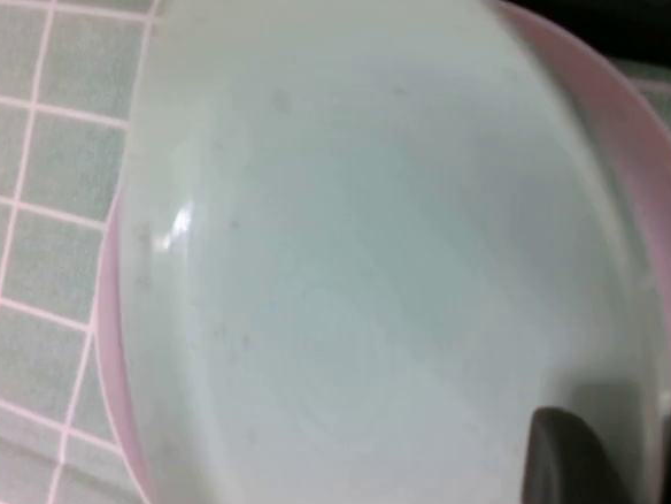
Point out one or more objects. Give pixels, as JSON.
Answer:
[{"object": "pale pink plate", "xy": [610, 108]}]

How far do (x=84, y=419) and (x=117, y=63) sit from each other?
0.515ft

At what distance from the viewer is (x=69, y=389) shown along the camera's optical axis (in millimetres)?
310

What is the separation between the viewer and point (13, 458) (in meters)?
0.32

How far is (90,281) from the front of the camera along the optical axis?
30.5cm

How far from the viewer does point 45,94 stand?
316mm

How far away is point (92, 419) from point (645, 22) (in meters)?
0.27

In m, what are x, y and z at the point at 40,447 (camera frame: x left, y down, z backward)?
(0.135, 0.089, -0.316)

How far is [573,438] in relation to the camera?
99mm

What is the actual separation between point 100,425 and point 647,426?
25.1 centimetres

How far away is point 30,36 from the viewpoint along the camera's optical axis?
0.32 metres

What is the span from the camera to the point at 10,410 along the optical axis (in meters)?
0.32

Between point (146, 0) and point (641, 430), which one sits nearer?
point (641, 430)

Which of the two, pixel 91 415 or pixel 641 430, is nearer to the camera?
pixel 641 430

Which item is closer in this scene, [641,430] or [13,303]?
[641,430]

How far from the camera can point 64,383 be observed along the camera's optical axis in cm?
31.1

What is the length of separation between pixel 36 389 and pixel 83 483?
4.8 cm

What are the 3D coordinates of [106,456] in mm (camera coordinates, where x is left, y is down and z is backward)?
(101, 90, -305)
